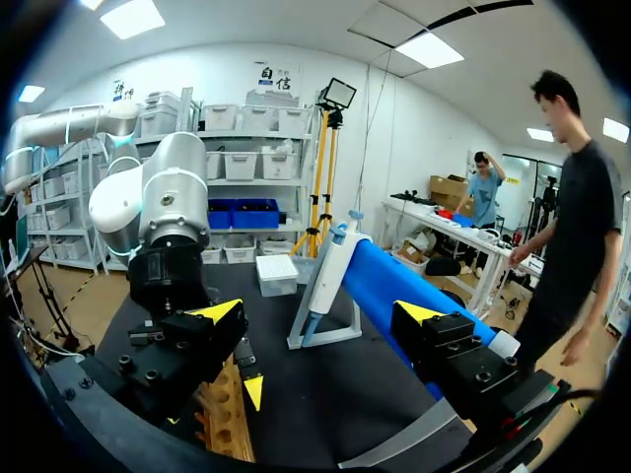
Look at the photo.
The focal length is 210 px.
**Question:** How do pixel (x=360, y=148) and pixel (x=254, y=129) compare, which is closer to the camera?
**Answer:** pixel (x=254, y=129)

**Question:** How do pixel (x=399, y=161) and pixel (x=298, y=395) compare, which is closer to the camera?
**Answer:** pixel (x=298, y=395)

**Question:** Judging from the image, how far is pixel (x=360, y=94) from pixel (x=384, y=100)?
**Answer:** about 1.2 ft

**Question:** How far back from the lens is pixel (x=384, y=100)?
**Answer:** about 7.6 ft

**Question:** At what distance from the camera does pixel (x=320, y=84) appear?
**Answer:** about 6.7 ft

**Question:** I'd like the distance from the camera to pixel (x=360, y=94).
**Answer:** about 7.2 ft

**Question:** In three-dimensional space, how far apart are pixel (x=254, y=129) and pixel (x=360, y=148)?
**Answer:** about 4.5 ft

